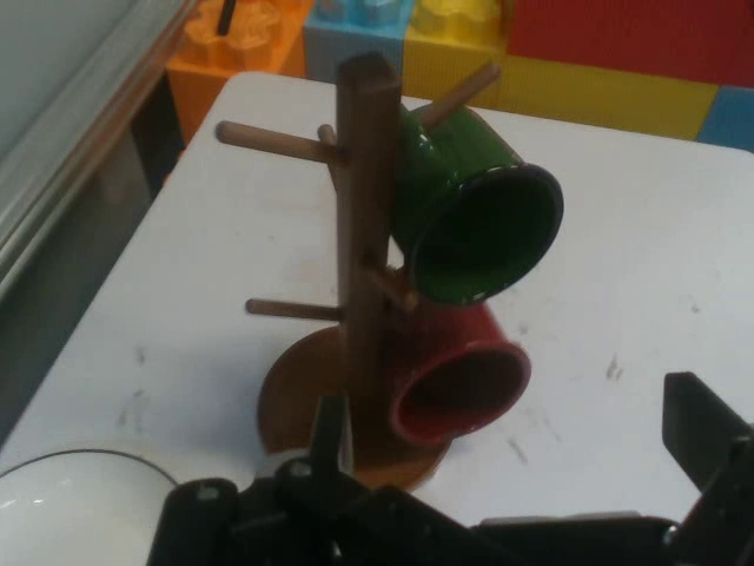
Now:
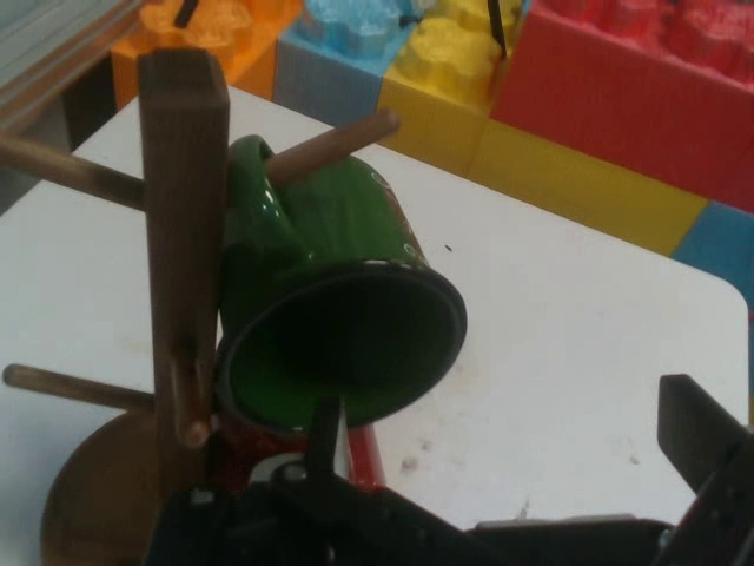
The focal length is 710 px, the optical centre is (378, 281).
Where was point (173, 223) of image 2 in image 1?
[366, 171]
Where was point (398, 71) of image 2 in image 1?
[416, 30]
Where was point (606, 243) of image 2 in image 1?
[638, 140]
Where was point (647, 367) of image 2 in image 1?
[694, 234]
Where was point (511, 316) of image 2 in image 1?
[571, 217]
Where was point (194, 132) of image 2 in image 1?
[382, 106]
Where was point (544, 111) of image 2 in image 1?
[556, 37]
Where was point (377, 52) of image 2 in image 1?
[393, 18]
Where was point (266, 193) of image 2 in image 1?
[420, 139]
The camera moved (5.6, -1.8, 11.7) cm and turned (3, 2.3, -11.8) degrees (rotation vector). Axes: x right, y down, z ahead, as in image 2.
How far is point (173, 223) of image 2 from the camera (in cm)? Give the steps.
In image 1: (366, 171)
Lens distortion: small
Without the rotation = (366, 171) rotated by (-3, -2.3, 11.8) degrees = (357, 205)
Disparity in x = 357 - 173 = 184 px
Pixels from centre = 357 - 378 = -21 px
Depth = (focal length * move right - pixels from centre * move ahead) / disparity = (710 * 5.6 - (-21) * 11.7) / 184 = (3976 - (-245.7)) / 184 = 4221.7 / 184 = 22.9 cm
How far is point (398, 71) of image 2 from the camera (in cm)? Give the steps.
In image 1: (416, 30)
Lens distortion: small
Without the rotation = (416, 30) rotated by (-3, -2.3, 11.8) degrees = (433, 81)
Disparity in x = 433 - 398 = 35 px
Pixels from centre = 433 - 378 = 55 px
Depth = (focal length * move right - pixels from centre * move ahead) / disparity = (710 * 5.6 - 55 * 11.7) / 35 = (3976 - 643.5) / 35 = 3332.5 / 35 = 95.2 cm
